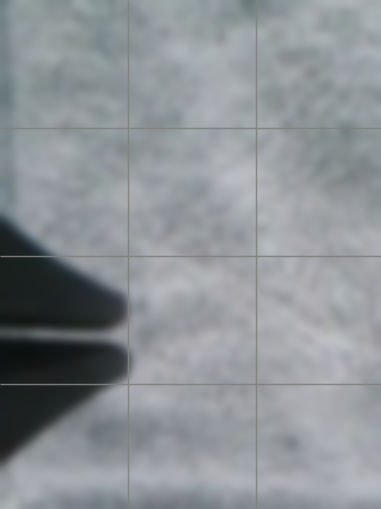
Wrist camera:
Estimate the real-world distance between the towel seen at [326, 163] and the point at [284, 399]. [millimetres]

56 millimetres

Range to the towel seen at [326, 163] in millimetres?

166 millimetres

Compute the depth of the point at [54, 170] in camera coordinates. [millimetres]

191 millimetres

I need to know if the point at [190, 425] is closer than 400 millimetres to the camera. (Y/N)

Y

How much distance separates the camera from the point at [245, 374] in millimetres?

175 millimetres

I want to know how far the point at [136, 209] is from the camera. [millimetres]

183 millimetres

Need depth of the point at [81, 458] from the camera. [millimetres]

191 millimetres

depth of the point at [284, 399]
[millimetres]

171 millimetres

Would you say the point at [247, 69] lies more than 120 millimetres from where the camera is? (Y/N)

Y

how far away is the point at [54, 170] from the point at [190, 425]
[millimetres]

71 millimetres

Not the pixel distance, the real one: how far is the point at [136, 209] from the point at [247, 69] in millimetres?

42 millimetres

